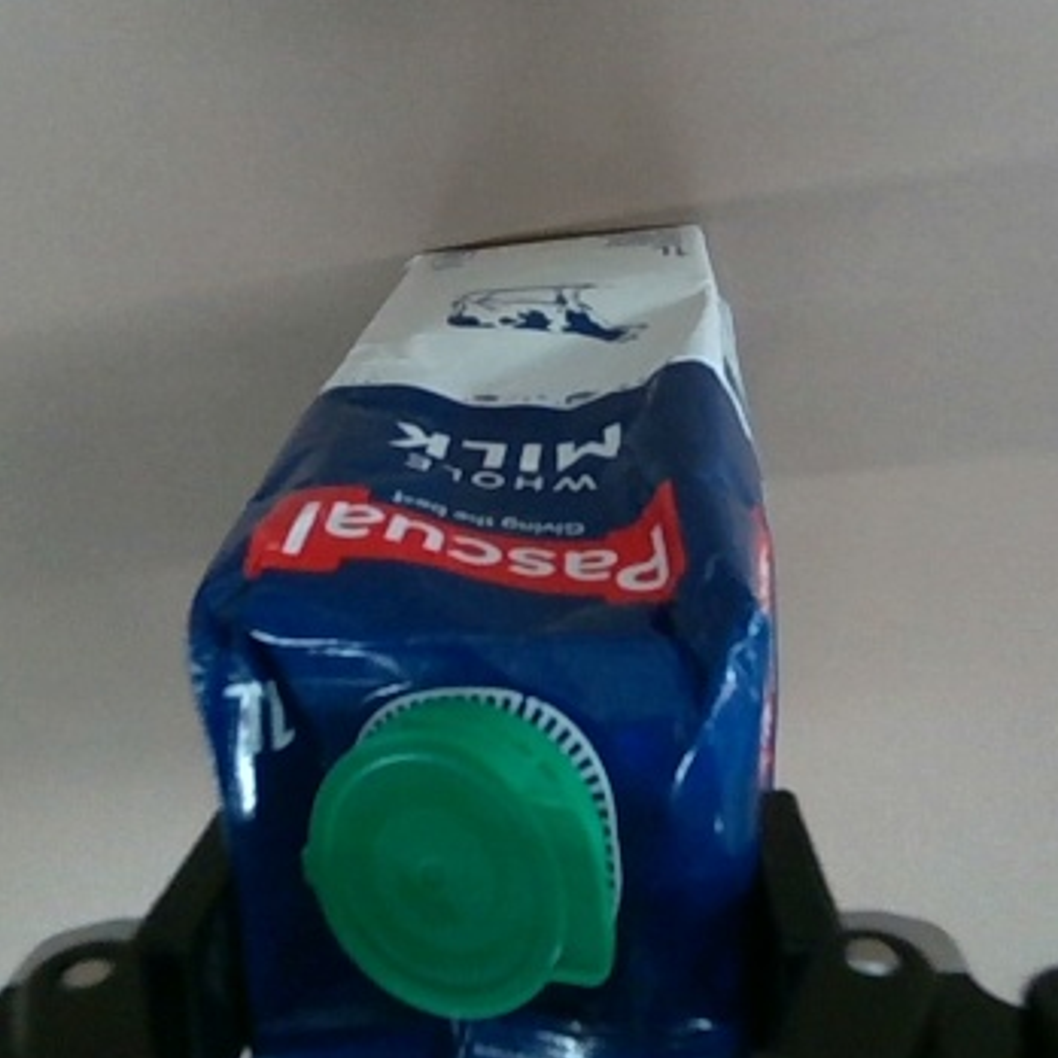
> In the real world, how wide is the green cap? Report lengths in cm. Reply in plain English.
Maybe 3.4 cm.
> Distance of the green cap from the lens? Report lengths in cm. Reply in plain English.
Estimated at 12.4 cm.
